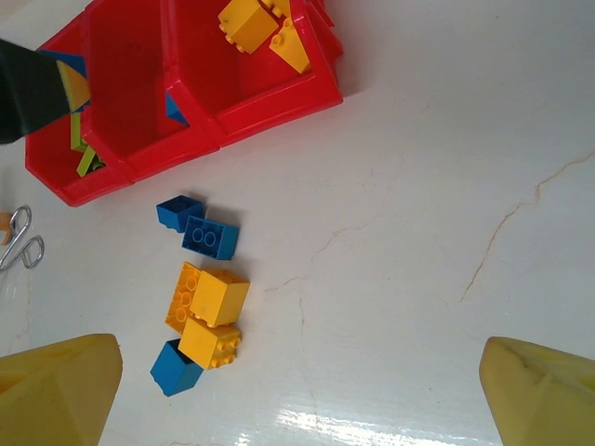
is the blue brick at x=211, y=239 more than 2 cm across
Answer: Yes.
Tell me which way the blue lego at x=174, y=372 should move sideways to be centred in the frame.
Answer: Right.
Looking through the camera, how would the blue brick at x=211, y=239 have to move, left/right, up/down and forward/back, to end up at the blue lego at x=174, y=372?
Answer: Left: 3.0 cm, then down: 11.8 cm, then back: 1.4 cm.
